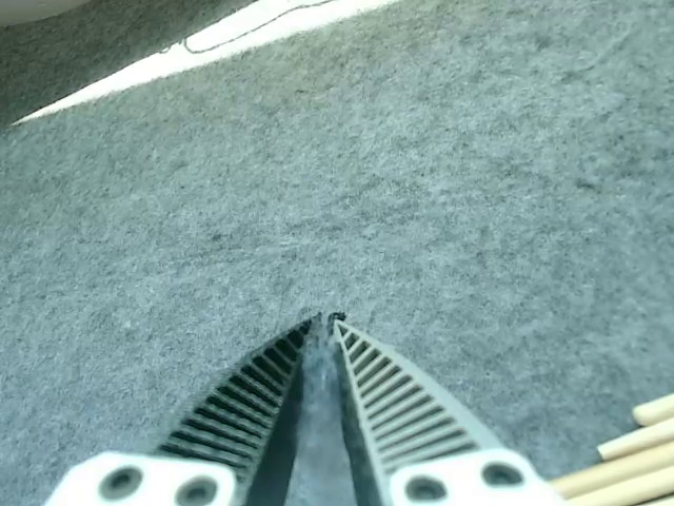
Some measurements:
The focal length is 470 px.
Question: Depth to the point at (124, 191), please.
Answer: About 0.289 m from the camera.

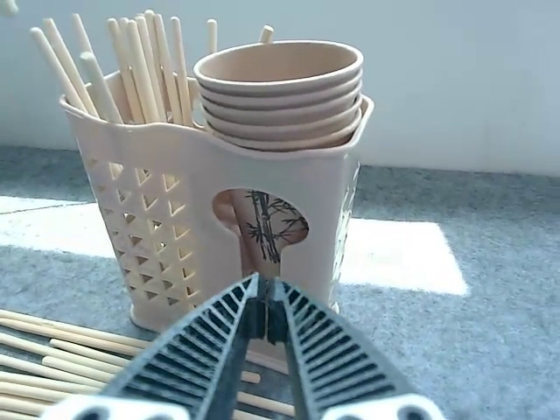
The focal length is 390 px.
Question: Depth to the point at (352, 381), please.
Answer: About 0.084 m from the camera.

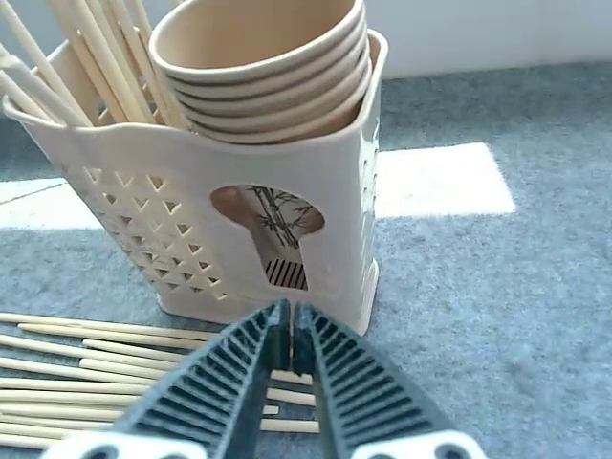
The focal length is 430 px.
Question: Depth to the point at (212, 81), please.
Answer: About 0.127 m from the camera.

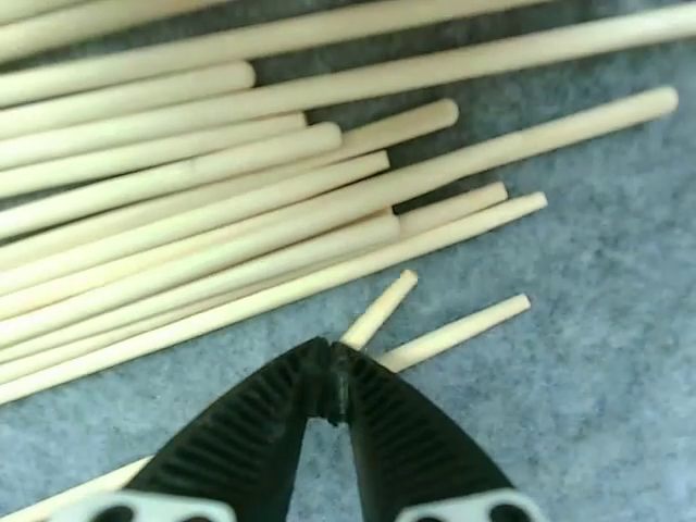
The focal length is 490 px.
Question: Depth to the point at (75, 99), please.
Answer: About 0.104 m from the camera.

